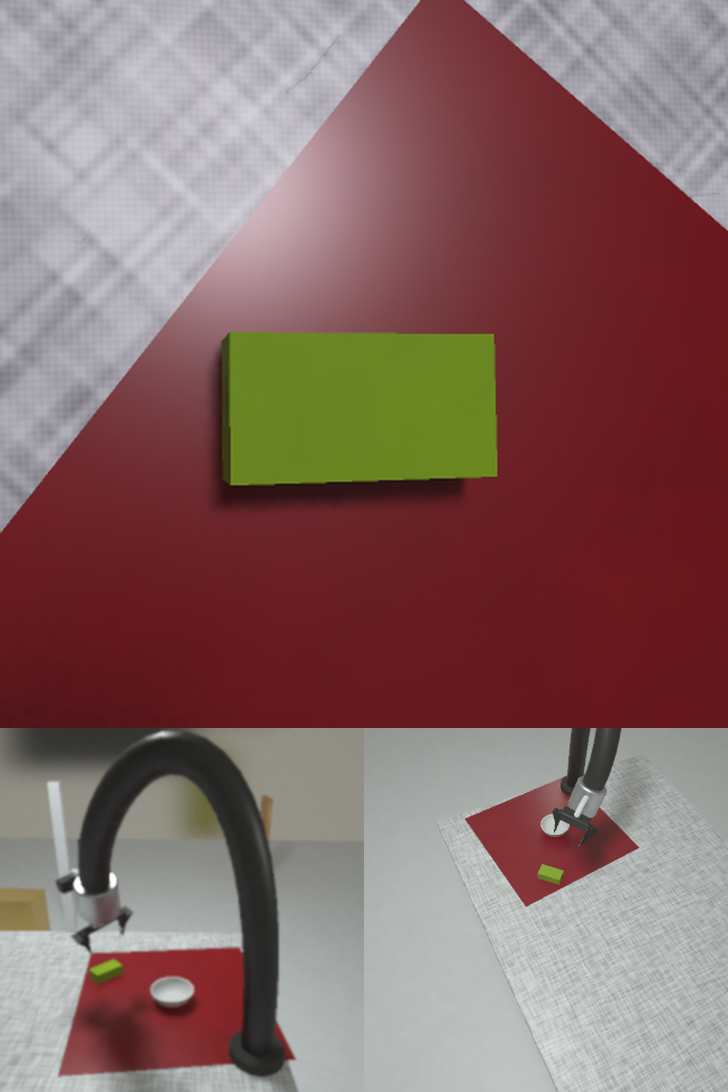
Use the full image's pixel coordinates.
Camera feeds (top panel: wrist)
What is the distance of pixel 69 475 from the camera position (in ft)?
0.68

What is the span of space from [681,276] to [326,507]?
0.392 feet

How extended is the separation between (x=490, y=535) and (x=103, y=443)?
3.95 inches

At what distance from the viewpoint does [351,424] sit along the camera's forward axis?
8.00 inches

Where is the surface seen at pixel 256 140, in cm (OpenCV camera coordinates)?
(-2.7, -5.6, 22.5)

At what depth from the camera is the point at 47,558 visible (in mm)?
206

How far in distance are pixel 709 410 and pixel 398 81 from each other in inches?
4.93

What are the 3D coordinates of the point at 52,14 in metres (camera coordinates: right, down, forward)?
(-0.075, -0.084, 0.215)

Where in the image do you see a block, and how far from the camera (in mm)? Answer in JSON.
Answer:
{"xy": [357, 406], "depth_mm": 204}

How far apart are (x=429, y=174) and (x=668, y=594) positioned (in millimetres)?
131

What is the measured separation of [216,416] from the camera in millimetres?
217

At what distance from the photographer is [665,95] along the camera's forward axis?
0.831 feet

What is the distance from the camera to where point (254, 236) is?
8.76 inches

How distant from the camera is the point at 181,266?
218 millimetres

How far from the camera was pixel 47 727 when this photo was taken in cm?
20.4
